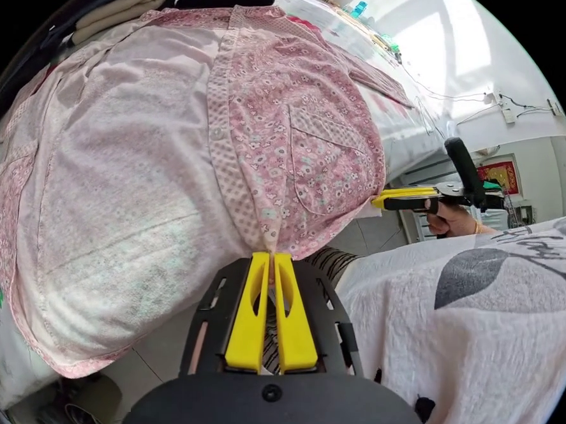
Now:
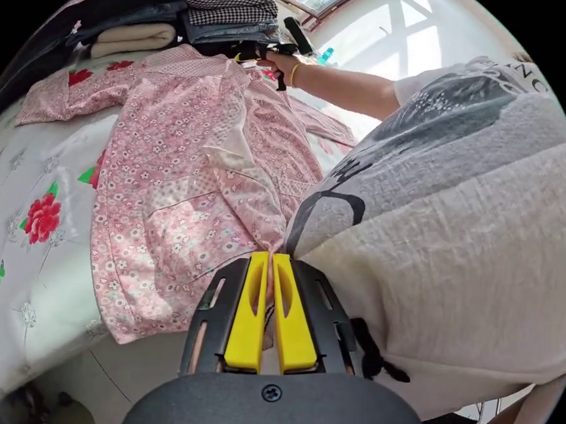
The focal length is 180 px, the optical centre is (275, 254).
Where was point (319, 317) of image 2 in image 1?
on the gripper
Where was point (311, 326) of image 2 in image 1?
on the gripper
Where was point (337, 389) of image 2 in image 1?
on the gripper
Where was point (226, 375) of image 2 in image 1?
on the gripper
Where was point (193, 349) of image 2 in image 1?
on the gripper
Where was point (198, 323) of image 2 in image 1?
on the gripper
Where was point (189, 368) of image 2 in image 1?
on the gripper
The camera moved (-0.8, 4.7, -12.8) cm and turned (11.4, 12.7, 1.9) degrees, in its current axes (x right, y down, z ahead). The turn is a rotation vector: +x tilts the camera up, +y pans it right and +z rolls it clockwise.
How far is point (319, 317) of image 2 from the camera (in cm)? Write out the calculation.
In image 1: it moves with the camera, so can't triangulate
Estimated depth ≈ 7.8 cm
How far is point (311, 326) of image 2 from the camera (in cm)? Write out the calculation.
In image 1: it moves with the camera, so can't triangulate
Estimated depth ≈ 7.4 cm
